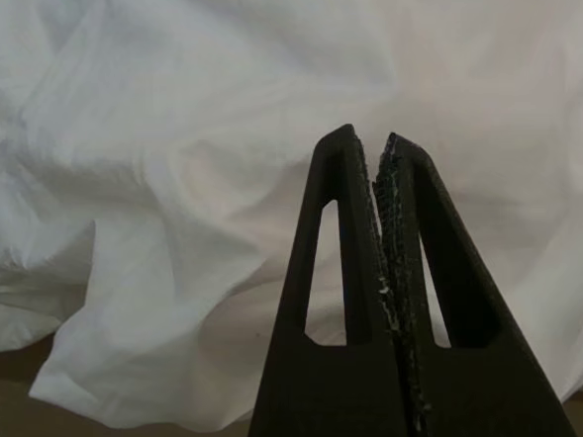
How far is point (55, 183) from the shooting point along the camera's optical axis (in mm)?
233

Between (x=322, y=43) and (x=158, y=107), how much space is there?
58mm

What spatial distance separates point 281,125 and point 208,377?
0.253 feet

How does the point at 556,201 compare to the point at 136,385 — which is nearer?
the point at 136,385

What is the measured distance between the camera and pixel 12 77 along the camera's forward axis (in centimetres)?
35.0

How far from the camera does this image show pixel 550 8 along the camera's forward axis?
268mm

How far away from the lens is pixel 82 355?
18.4cm

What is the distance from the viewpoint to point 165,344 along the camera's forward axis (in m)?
0.18

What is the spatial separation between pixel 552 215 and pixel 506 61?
65 mm

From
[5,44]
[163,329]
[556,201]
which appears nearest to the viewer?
[163,329]

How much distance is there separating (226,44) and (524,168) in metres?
0.12

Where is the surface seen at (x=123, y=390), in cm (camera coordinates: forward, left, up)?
(18.3, 4.6, -4.7)

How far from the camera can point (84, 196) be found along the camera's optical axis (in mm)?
221

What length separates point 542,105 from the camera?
24.8 cm

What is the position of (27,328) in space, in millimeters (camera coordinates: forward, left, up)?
(386, 154, -64)

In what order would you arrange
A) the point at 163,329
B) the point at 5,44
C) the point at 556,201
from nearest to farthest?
the point at 163,329 < the point at 556,201 < the point at 5,44

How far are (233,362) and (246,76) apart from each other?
93 millimetres

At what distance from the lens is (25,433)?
32.43 inches

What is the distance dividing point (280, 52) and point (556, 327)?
0.526 feet

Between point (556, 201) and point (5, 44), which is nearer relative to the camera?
point (556, 201)

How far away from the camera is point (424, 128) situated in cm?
21.0

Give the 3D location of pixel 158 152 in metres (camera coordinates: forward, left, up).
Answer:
(0.184, 0.038, 0.019)
